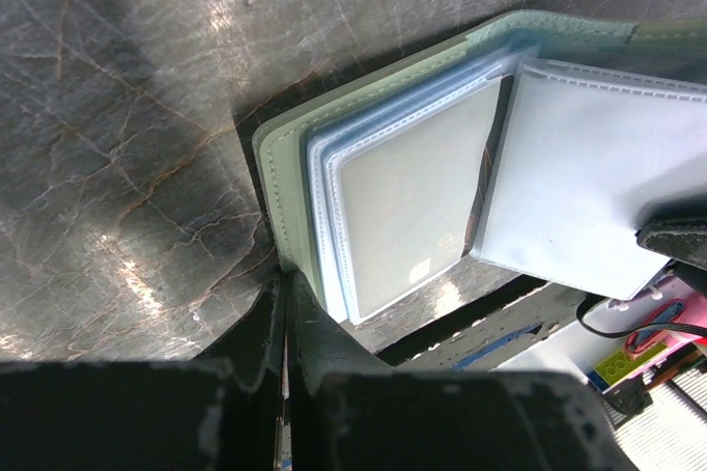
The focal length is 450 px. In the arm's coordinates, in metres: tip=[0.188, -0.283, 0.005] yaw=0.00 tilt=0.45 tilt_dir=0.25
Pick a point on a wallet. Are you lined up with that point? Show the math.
Wallet: pixel (503, 151)
Spot straight below the gripper: (283, 275)
Error right in the picture ≈ 0.068 m
Error up in the picture ≈ 0.038 m
Picture right, in the arm's axes = (cos(yaw), sin(yaw)) = (cos(0.00), sin(0.00)) = (1.000, 0.000)
Picture up, in the arm's axes = (-sin(yaw), cos(yaw)) = (0.000, 1.000)
Move = error right × picture right + error up × picture up = 0.068 × (1.000, 0.000) + 0.038 × (0.000, 1.000) = (0.068, 0.038) m
Goal = tip + move = (0.188, -0.283) + (0.068, 0.038) = (0.256, -0.245) m
Distance to move = √(0.068² + 0.038²) = 0.078 m
Lined up (within 0.02 m)? 0.078 ≥ 0.02, so no
